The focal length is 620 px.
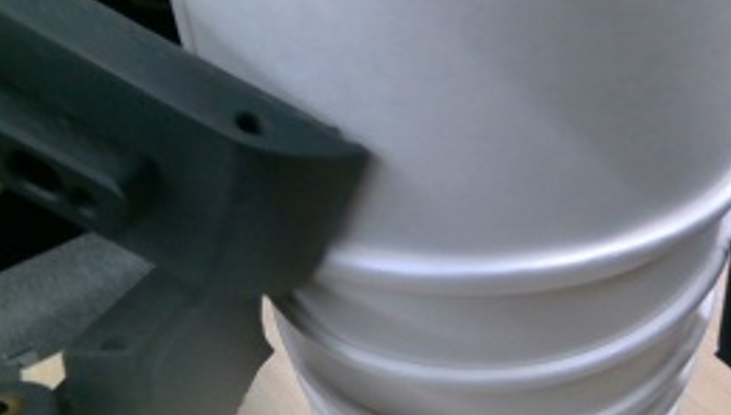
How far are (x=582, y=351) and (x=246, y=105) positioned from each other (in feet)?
0.159

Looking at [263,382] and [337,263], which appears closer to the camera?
[337,263]

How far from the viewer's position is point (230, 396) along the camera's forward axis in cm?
8.5

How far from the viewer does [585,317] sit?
7.0 centimetres

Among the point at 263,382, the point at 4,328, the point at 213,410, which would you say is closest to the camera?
the point at 213,410

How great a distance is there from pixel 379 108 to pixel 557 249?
0.024 m

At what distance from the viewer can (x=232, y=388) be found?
86 mm

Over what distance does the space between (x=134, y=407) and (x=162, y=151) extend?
0.090 ft

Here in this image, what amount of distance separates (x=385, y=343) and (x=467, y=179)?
26 mm

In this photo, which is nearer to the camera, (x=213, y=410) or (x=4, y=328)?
(x=213, y=410)

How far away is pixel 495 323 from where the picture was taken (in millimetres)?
69

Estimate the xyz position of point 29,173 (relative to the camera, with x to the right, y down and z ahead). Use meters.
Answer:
(-0.036, -0.004, 0.070)

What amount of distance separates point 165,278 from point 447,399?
1.54 inches

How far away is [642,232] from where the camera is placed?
2.54 inches

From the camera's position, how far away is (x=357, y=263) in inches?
2.64

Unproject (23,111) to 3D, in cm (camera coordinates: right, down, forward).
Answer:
(-3.5, -1.0, 6.8)

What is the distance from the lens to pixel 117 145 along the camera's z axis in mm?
68

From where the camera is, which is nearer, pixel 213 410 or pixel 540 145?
pixel 540 145

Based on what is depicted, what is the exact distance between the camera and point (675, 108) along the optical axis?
58 mm

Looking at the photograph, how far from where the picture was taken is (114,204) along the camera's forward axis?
0.067 metres

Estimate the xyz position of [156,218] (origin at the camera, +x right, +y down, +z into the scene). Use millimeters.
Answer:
(-23, 1, 71)

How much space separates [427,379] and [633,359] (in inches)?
1.09

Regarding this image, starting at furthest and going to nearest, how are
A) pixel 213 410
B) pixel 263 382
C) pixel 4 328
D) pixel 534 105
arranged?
pixel 4 328 > pixel 263 382 > pixel 213 410 > pixel 534 105
